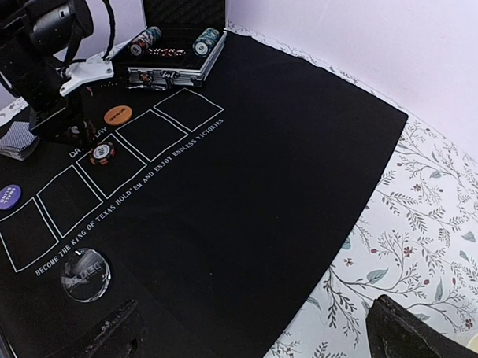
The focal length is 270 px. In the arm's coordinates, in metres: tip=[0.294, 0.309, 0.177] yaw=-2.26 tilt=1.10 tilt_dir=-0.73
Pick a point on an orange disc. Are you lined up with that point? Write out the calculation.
Orange disc: pixel (118, 116)
Spot straight below the gripper: (243, 341)
Offset right in the image: about -0.207 m
Offset up in the image: about 0.308 m
Image right, in the arm's axes = (cos(yaw), sin(yaw)) = (cos(-2.26), sin(-2.26)) = (-0.636, -0.772)
Image up, in the arm's axes = (-sin(yaw), cos(yaw)) = (0.772, -0.636)
Move = offset right * image right + offset up * image up = -0.207 * (-0.636, -0.772) + 0.308 * (0.772, -0.636) = (0.369, -0.036) m
New position = tip + move = (0.294, 0.309) + (0.369, -0.036) = (0.663, 0.273) m
Distance to move = sqrt(0.369^2 + (-0.036)^2) = 0.371 m
Lined up (within 0.02 m)? 0.371 >= 0.02, so no
